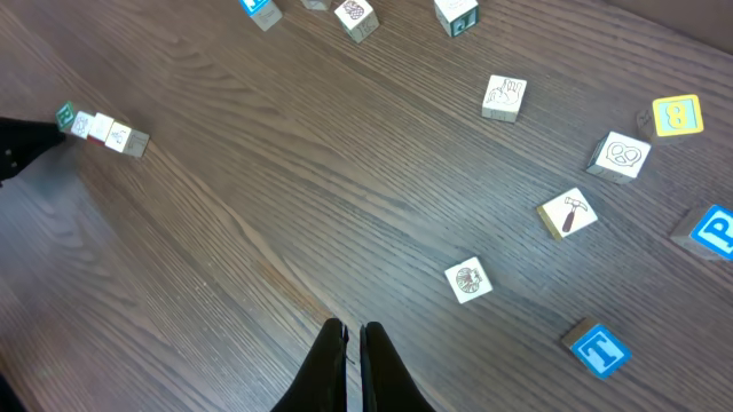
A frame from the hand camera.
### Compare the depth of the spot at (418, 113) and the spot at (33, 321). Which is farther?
the spot at (33, 321)

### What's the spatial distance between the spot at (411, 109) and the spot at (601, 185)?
182 mm

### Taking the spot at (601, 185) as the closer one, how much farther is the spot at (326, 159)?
76 mm

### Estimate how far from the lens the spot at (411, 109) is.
368 mm

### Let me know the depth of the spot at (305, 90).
406 mm

